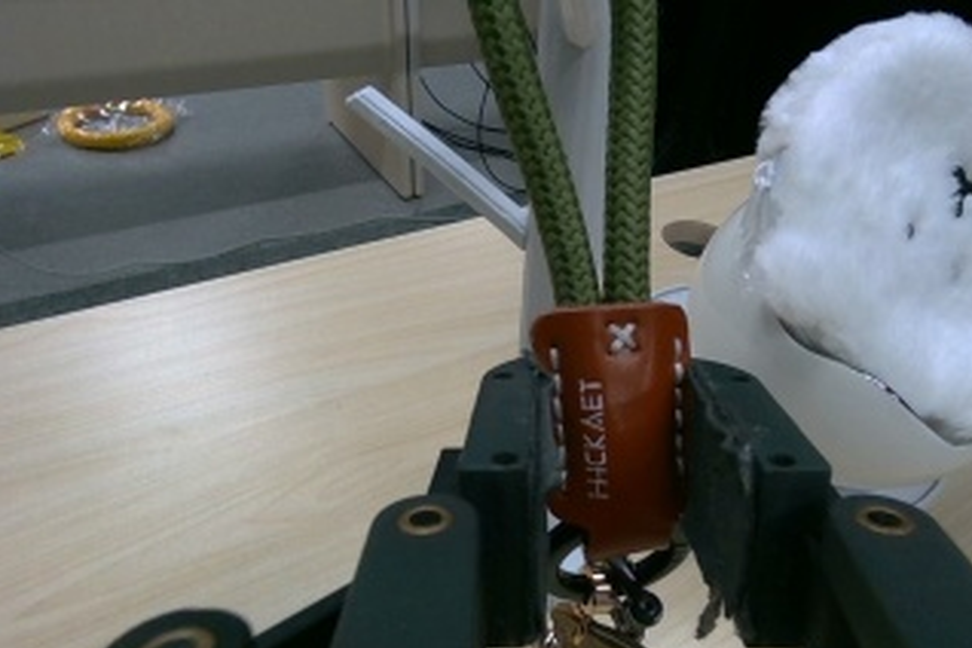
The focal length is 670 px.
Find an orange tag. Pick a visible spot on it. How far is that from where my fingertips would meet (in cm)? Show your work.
Where the fingertips would meet: pixel (622, 411), depth ≈ 11.4 cm
Orange tag: pixel (612, 349), depth ≈ 9.6 cm
Forward = object depth - fingertip depth = 9.6 - 11.4 = -1.8 cm
Right of the fingertips ≈ -0.3 cm
Down from the fingertips ≈ -1.0 cm
Distance = √(forward² + right² + down²) = √((-1.8)² + (-0.3)² + (-1.0)²) = 2.1 cm
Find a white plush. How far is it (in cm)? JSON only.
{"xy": [930, 276], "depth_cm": 22.8}
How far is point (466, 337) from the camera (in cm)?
34.4
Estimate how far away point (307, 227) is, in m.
1.616
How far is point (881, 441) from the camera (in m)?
0.227
